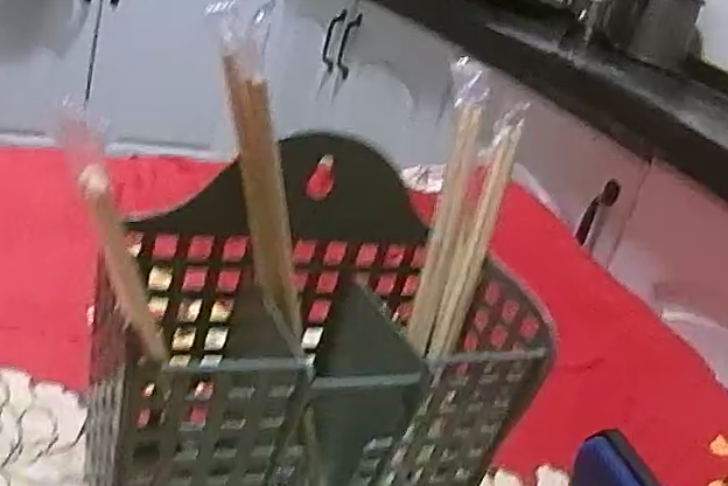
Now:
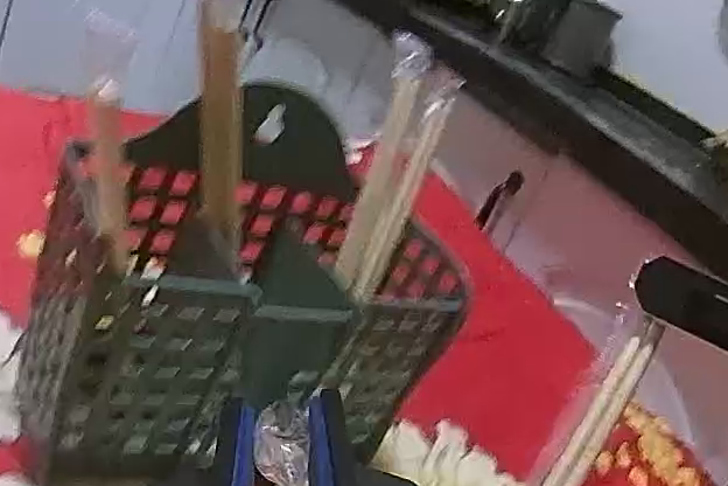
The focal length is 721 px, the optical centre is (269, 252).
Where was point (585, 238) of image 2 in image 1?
[688, 246]
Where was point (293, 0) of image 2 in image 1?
[372, 26]
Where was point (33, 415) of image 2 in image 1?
out of view
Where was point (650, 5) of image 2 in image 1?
out of view
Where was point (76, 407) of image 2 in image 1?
out of view
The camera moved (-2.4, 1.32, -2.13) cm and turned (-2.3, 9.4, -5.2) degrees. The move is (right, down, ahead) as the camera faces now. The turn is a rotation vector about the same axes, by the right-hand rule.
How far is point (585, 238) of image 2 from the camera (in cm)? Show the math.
Same point in image 1: (688, 246)
Lens distortion: too large to triangulate
Depth by eye ≈ 64.7 cm
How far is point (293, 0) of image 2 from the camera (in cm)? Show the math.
Same point in image 1: (372, 26)
Lens distortion: too large to triangulate
Depth by eye ≈ 122.6 cm
